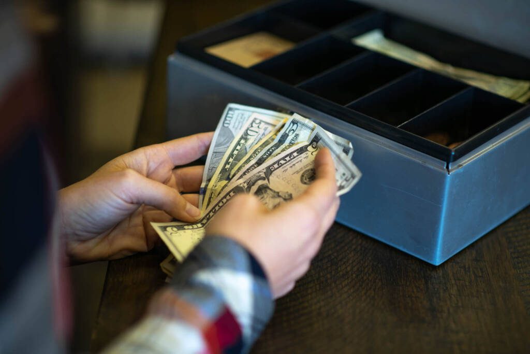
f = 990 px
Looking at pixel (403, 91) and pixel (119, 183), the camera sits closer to pixel (119, 183).
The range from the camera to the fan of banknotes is 76.4 centimeters.
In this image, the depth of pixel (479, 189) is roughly 75.7 centimeters.
